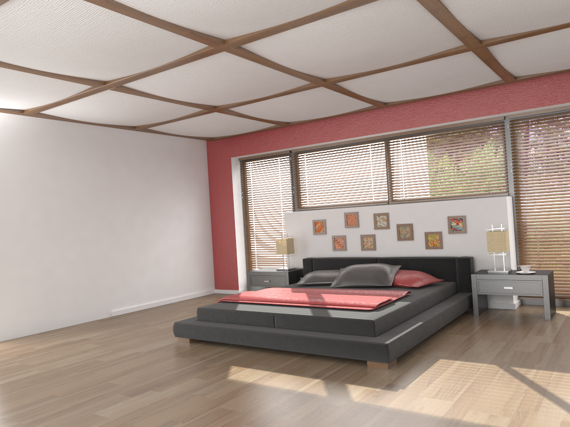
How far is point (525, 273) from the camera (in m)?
4.869
